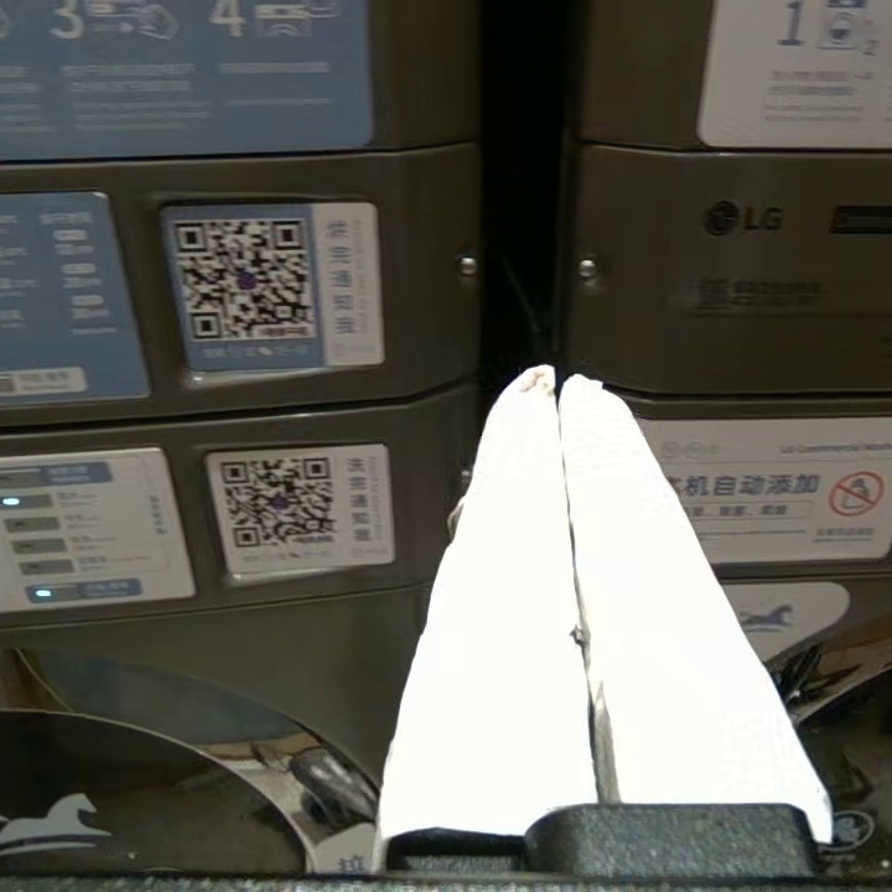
Query: Planning a pinch grasp on the QR sticker at (242, 262): how wide is it?
Result: To grasp the QR sticker at (242, 262), the gripper must open about 6.4 centimetres.
Query: How far does the white label at (793, 487) sit from the QR sticker at (242, 262)?
Result: The QR sticker at (242, 262) and the white label at (793, 487) sit about 33.9 centimetres from each other.
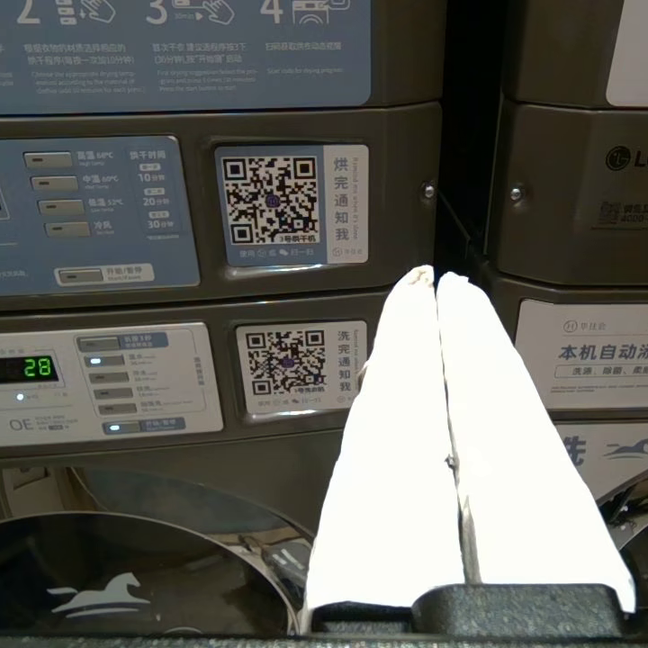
Query: How far does the dryer control display at (122, 381) sit from the white label at (626, 356)?
Result: The white label at (626, 356) and the dryer control display at (122, 381) sit about 40.6 centimetres from each other.
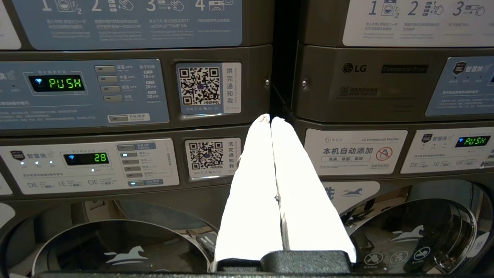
Query: How far does the QR sticker at (199, 78) sit from the dryer control display at (88, 167)?
Result: The dryer control display at (88, 167) and the QR sticker at (199, 78) sit about 26.4 centimetres from each other.
